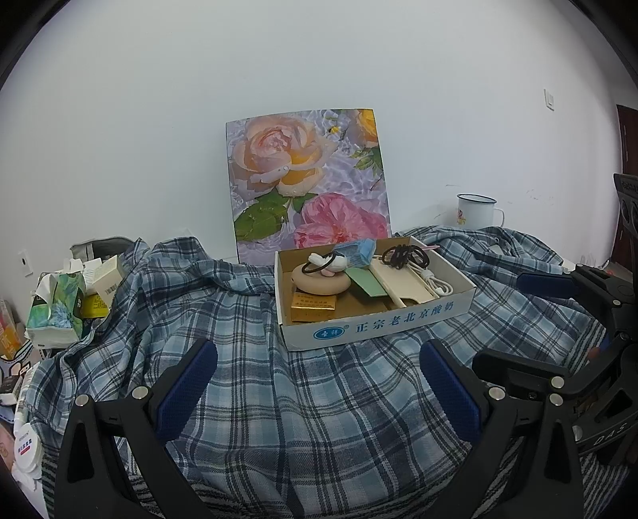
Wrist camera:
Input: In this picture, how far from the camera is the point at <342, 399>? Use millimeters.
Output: 196 millimeters
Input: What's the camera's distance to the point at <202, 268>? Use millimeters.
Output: 351 millimeters
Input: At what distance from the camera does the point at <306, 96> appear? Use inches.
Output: 16.9 inches
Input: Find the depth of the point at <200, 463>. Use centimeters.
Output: 12.6 centimeters
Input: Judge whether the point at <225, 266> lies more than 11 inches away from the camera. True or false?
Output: True
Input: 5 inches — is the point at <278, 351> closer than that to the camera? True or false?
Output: False
